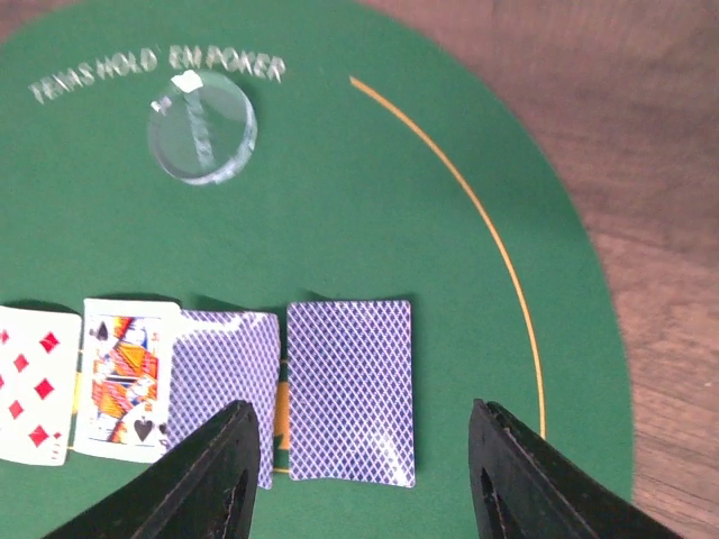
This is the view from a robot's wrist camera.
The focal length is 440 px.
**Question:** can u tell if the playing card near column 38, row 341 is left or right of gripper
Answer in a sentence.
**Answer:** Horizontally, the playing card near column 38, row 341 is offset from the gripper to the left.

**Question:** how far do the fingers have to go forward to get to the playing card near column 38, row 341
Answer in a sentence.
**Answer:** The approach-axis offset between the TCP and the playing card near column 38, row 341 is 132 mm.

